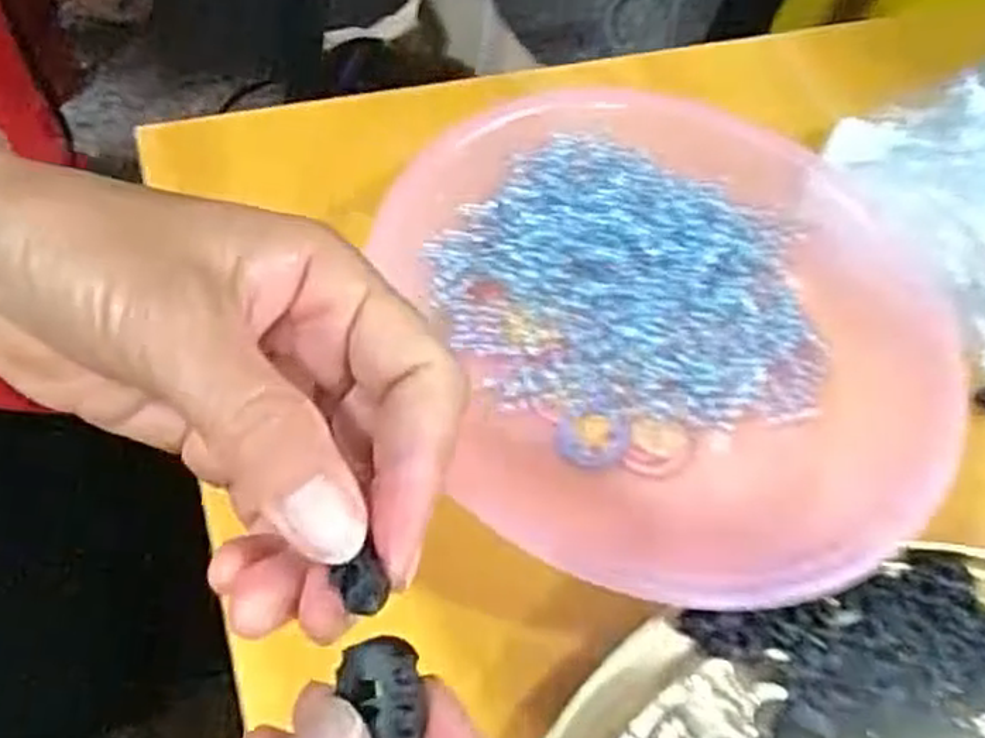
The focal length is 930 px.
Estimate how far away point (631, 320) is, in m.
0.307
